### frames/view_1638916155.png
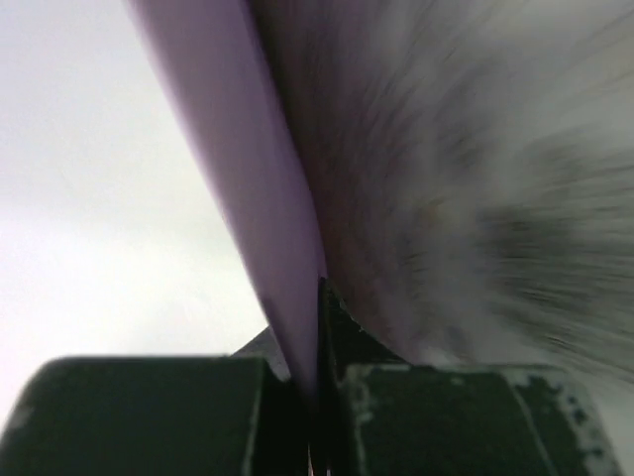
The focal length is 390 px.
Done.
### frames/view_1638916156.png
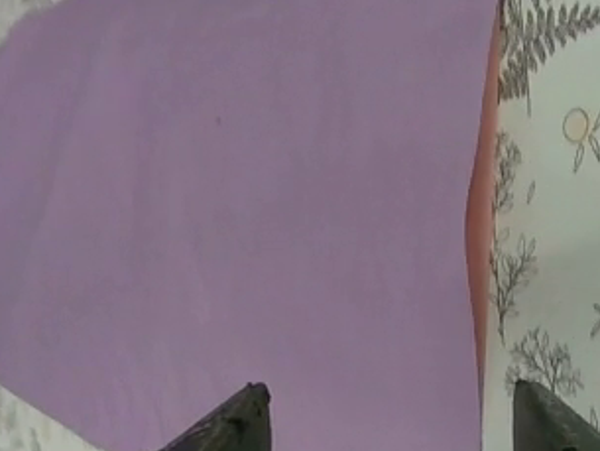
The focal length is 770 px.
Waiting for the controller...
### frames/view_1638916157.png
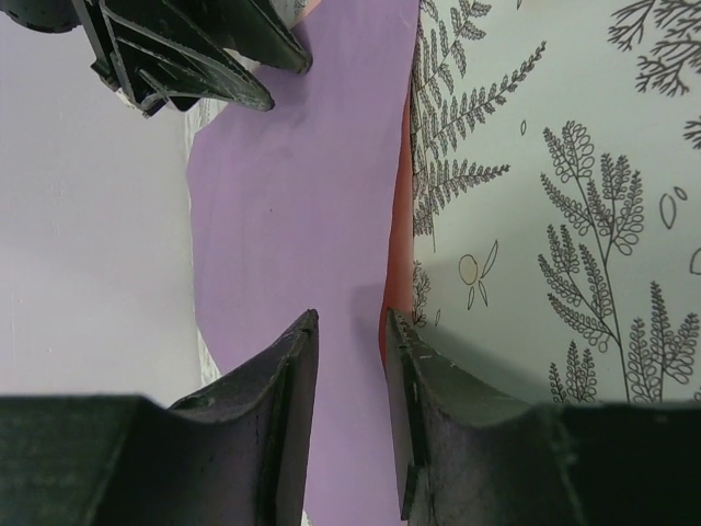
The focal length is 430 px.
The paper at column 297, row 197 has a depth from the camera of 25 cm.
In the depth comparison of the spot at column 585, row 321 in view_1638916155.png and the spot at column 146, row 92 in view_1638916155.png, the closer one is the spot at column 585, row 321 in view_1638916155.png.
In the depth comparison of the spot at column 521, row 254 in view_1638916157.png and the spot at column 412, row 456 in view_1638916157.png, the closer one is the spot at column 412, row 456 in view_1638916157.png.
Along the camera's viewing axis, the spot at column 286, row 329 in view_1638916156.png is 30 cm out.
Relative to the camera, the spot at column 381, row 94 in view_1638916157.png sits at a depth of 16 cm.
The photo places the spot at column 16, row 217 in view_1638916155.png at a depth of 44 cm.
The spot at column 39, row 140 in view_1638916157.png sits 59 cm from the camera.
